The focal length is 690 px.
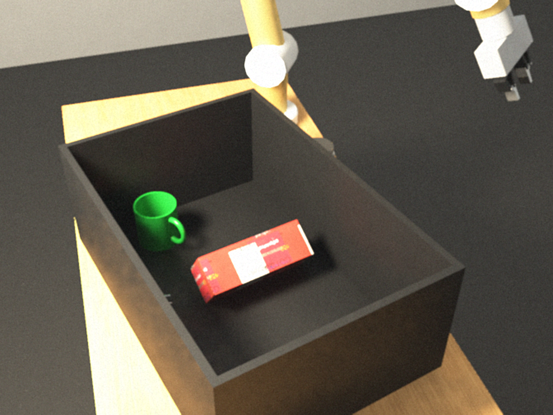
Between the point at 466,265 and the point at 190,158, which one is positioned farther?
the point at 466,265

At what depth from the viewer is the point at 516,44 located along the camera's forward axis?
1385 mm

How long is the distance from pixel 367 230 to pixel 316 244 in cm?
19.9

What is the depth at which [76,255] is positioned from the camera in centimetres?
266.3

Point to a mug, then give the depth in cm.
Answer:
(159, 227), 128.1 cm

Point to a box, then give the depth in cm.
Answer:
(251, 261), 119.0 cm

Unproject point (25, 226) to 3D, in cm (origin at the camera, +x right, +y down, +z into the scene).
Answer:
(-103.1, 7.9, 279.5)

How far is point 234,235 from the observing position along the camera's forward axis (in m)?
1.355

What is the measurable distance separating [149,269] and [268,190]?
1.032 feet

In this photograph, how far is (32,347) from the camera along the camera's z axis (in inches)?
90.93

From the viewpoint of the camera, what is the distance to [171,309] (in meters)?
0.909

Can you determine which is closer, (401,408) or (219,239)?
(401,408)

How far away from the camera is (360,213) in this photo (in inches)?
45.39

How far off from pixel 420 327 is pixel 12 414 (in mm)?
1573

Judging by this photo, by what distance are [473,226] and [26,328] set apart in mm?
1762

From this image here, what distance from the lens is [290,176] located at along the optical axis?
1331mm

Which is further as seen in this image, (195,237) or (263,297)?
(195,237)

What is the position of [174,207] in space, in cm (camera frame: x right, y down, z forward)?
(-19.1, 0.1, 128.9)

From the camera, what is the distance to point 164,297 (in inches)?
36.43
